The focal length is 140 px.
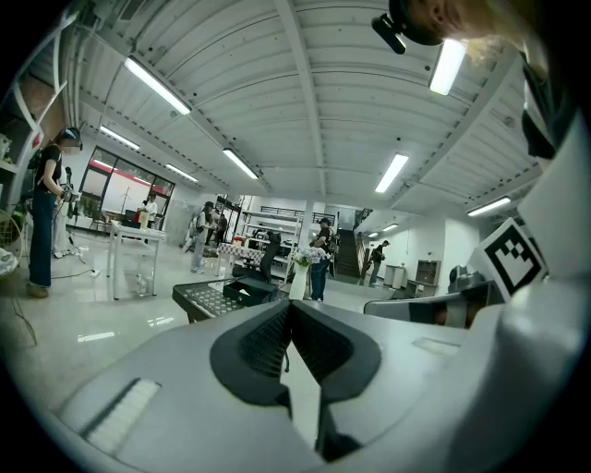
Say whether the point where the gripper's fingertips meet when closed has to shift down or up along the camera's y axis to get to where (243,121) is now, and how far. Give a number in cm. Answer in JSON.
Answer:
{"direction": "up", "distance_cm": 198.2}

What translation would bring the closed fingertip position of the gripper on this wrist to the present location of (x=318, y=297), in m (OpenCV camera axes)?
(0.497, 1.169, 2.380)

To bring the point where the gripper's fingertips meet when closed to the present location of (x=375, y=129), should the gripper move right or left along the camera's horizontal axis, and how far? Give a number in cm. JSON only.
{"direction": "right", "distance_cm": 122.6}

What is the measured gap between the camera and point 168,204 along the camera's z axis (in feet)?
13.21

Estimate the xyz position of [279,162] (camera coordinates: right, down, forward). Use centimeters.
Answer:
(-28.8, -169.6, 306.2)

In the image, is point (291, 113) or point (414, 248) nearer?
point (291, 113)

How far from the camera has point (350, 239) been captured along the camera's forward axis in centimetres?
456.9

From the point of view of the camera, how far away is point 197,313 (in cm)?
48.6

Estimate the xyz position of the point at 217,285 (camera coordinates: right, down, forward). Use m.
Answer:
(-0.482, 0.333, 0.815)

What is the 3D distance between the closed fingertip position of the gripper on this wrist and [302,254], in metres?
0.75

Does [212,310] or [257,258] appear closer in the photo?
[212,310]

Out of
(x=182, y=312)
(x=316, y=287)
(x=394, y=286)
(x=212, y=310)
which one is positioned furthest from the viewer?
(x=394, y=286)

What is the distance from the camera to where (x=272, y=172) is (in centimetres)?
359.0

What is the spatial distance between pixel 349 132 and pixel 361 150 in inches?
18.10

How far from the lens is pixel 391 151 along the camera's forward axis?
6.137 feet

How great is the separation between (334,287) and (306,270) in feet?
11.72

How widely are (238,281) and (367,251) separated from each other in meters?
4.59

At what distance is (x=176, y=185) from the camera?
13.610ft

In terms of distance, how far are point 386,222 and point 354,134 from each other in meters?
3.86

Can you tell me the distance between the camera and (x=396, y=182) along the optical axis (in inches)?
103.68

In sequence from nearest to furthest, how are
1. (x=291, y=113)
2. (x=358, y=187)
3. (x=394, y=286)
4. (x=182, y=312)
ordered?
(x=182, y=312) → (x=291, y=113) → (x=358, y=187) → (x=394, y=286)

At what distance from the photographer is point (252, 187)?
480.3 centimetres

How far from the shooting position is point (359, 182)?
3.14m

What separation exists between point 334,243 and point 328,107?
2188 millimetres

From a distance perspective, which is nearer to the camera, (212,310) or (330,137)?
(212,310)

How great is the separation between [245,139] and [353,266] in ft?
15.05

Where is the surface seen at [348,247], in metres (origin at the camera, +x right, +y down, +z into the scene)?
(1.911, 0.443, 4.460)
